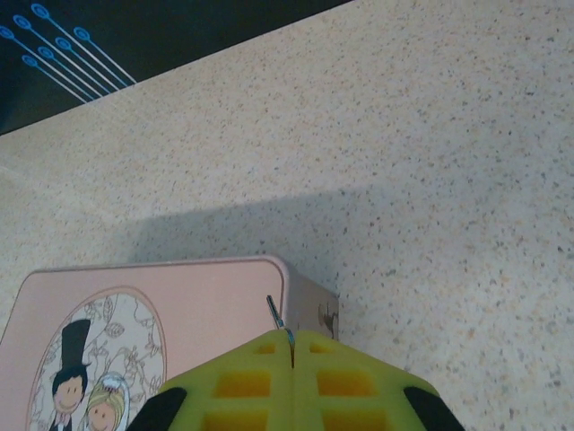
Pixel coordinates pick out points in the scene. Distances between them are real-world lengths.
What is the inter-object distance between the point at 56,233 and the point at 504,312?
1.592 feet

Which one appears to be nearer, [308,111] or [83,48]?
[308,111]

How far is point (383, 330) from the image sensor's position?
22.8 cm

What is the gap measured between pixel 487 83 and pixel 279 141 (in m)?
0.174

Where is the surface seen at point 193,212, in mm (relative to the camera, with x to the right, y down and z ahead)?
(-93, -7, 346)

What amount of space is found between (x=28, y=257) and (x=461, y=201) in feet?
1.659

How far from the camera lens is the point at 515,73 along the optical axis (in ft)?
0.827

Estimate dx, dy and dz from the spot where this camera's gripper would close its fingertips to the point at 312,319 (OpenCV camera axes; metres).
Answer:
(0.012, 0.022, 0.105)

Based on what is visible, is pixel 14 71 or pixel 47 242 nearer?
pixel 47 242

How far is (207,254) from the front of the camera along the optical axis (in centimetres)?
31.7

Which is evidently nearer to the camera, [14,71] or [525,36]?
[525,36]

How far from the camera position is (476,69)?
0.876 feet

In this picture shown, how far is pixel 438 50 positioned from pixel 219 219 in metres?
0.238

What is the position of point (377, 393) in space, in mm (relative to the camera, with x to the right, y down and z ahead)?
(16, 31, 63)

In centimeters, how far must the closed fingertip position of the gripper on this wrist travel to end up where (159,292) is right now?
14.1

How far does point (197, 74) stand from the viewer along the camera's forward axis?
0.432m

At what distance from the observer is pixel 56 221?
45.2 cm

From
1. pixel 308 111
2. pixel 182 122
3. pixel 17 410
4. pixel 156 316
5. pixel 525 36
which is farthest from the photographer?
pixel 182 122

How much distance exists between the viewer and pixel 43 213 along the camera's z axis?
0.474 m

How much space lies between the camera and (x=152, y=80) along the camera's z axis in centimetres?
47.5

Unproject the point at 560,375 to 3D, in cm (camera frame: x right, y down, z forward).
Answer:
(14.2, 8.2, 18.1)

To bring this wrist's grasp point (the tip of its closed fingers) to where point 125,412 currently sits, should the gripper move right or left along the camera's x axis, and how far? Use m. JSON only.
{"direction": "left", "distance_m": 0.090}

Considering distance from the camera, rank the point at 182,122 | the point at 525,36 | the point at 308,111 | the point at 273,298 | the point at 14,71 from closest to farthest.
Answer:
1. the point at 273,298
2. the point at 525,36
3. the point at 308,111
4. the point at 182,122
5. the point at 14,71

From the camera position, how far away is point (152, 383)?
0.188 metres

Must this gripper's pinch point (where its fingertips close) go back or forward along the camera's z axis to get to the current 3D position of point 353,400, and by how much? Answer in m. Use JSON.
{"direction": "back", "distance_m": 0.033}

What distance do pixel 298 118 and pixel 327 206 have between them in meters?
0.099

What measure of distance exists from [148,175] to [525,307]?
371mm
